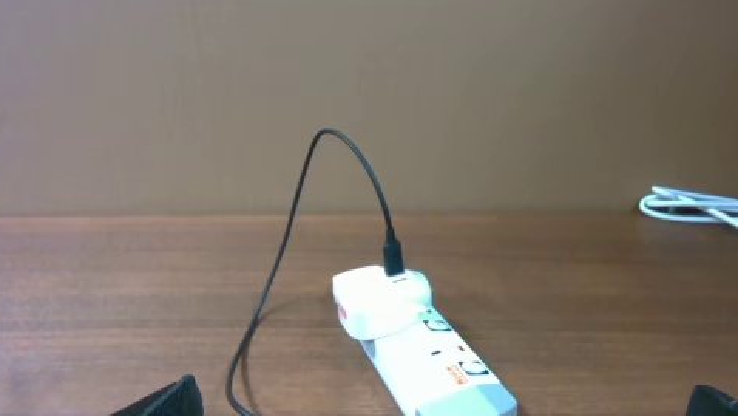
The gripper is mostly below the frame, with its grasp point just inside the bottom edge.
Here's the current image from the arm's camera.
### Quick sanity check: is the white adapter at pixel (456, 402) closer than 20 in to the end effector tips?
Yes

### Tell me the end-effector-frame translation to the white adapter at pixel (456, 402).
Right by 0.3 in, then down by 6.5 in, then forward by 6.7 in

